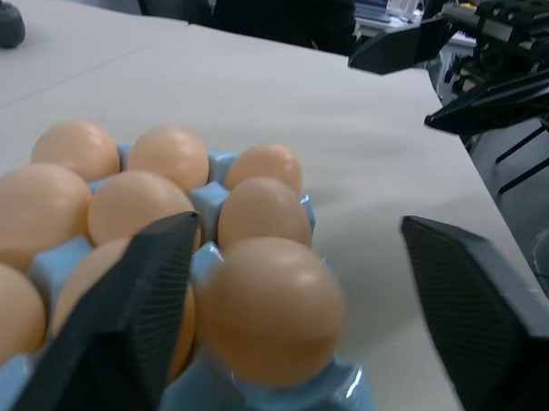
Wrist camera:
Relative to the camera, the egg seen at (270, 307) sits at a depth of 93 millimeters.
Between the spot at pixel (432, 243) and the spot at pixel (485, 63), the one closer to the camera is the spot at pixel (432, 243).
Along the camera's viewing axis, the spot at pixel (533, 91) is 169 millimeters out.
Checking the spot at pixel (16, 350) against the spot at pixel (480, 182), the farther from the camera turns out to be the spot at pixel (480, 182).
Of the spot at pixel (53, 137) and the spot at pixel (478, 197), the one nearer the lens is the spot at pixel (53, 137).
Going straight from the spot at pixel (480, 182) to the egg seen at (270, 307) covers 306 millimeters.
